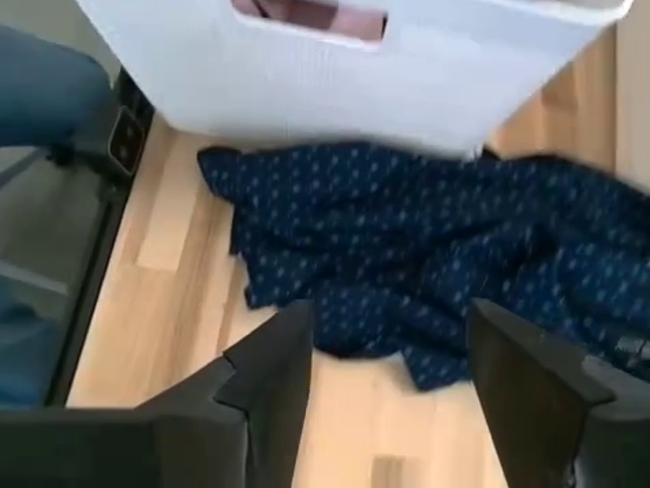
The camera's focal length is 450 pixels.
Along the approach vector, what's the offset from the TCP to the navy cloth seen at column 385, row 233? approximately 0.22 m
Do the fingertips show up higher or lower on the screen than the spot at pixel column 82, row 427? higher
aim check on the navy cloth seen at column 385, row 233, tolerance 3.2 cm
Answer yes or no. no
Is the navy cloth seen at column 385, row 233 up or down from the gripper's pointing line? down
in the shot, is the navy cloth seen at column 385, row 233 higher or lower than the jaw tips higher
